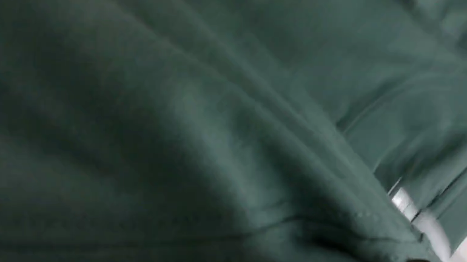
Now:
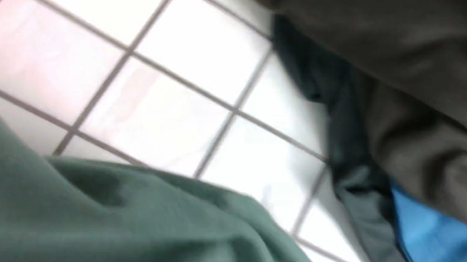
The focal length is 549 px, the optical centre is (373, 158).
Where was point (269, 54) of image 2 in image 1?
out of view
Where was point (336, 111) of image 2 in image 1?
out of view
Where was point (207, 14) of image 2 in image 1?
out of view
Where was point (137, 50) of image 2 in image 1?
out of view
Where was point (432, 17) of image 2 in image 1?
out of view
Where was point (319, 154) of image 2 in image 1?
out of view
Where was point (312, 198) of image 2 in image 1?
out of view
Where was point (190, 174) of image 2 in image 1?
out of view
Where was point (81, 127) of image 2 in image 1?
out of view
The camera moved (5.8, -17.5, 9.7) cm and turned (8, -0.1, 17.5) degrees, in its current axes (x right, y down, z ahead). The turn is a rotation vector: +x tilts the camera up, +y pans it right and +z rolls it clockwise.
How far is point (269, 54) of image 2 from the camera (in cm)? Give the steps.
Same point in image 1: out of view, so can't triangulate
Estimated depth: about 27.2 cm
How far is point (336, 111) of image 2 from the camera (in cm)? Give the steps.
Same point in image 1: out of view, so can't triangulate
Estimated depth: about 27.5 cm
